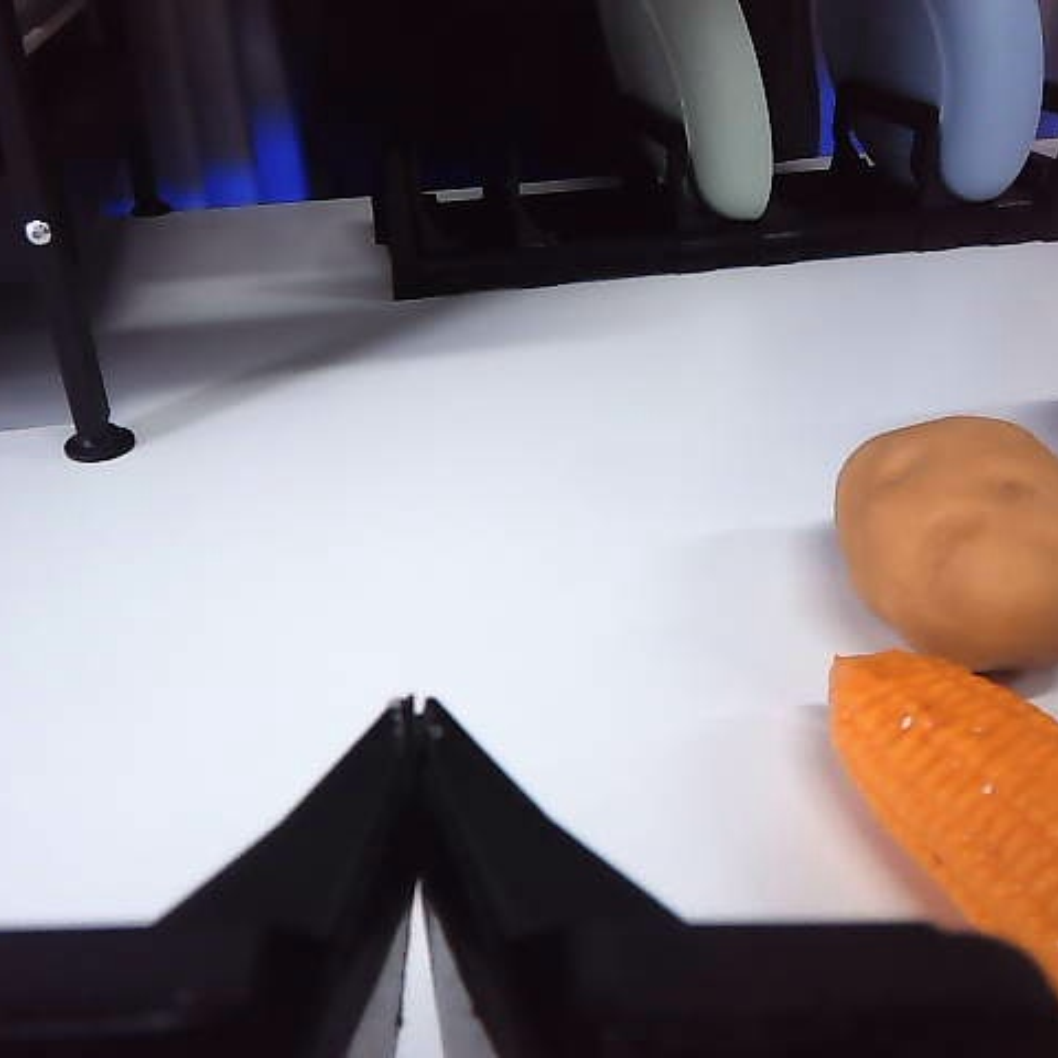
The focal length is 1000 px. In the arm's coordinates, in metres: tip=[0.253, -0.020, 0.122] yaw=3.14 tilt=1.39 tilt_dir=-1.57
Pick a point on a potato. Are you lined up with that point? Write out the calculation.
Potato: pixel (973, 536)
Where the gripper would land if it went straight down: below the picture
Offset right in the picture: about 0.136 m
Offset up in the picture: about 0.110 m
Picture right, in the arm's axes = (cos(yaw), sin(yaw)) = (cos(3.14), sin(3.14)) = (-1.000, 0.002)
Picture up, in the arm's axes = (-sin(yaw), cos(yaw)) = (-0.002, -1.000)
Move = offset right * picture right + offset up * picture up = 0.136 * (-1.000, 0.002) + 0.110 * (-0.002, -1.000) = (-0.136, -0.110) m
Goal = tip + move = (0.253, -0.020) + (-0.136, -0.110) = (0.117, -0.130) m
Length of the move = sqrt((-0.136)^2 + (-0.110)^2) = 0.175 m
Lined up (within 0.02 m)? 0.175 >= 0.02, so no
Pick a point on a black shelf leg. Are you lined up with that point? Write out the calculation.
Black shelf leg: pixel (80, 331)
Where the gripper would land if it went straight down: below the picture
Offset right in the picture: about -0.128 m
Offset up in the picture: about 0.271 m
Picture right, in the arm's axes = (cos(yaw), sin(yaw)) = (cos(3.14), sin(3.14)) = (-1.000, 0.002)
Picture up, in the arm's axes = (-sin(yaw), cos(yaw)) = (-0.002, -1.000)
Move = offset right * picture right + offset up * picture up = -0.128 * (-1.000, 0.002) + 0.271 * (-0.002, -1.000) = (0.127, -0.271) m
Goal = tip + move = (0.253, -0.020) + (0.127, -0.271) = (0.380, -0.291) m
Length of the move = sqrt(0.127^2 + (-0.271)^2) = 0.299 m
Lined up (within 0.02 m)? 0.299 >= 0.02, so no
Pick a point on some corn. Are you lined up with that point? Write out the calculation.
Corn: pixel (995, 805)
Where the gripper would land if it went straight down: below the picture
Offset right in the picture: about 0.110 m
Offset up in the picture: about 0.039 m
Picture right, in the arm's axes = (cos(yaw), sin(yaw)) = (cos(3.14), sin(3.14)) = (-1.000, 0.002)
Picture up, in the arm's axes = (-sin(yaw), cos(yaw)) = (-0.002, -1.000)
Move = offset right * picture right + offset up * picture up = 0.110 * (-1.000, 0.002) + 0.039 * (-0.002, -1.000) = (-0.110, -0.039) m
Goal = tip + move = (0.253, -0.020) + (-0.110, -0.039) = (0.143, -0.059) m
Length of the move = sqrt((-0.110)^2 + (-0.039)^2) = 0.117 m
Lined up (within 0.02 m)? 0.117 >= 0.02, so no
